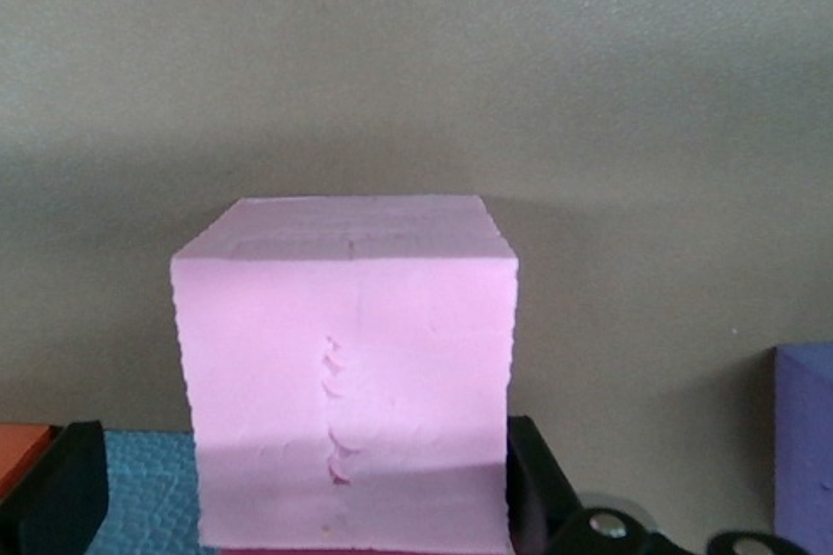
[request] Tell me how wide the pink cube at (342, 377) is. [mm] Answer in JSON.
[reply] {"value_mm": 61}
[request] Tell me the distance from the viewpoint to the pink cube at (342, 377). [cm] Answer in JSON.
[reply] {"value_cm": 12.3}
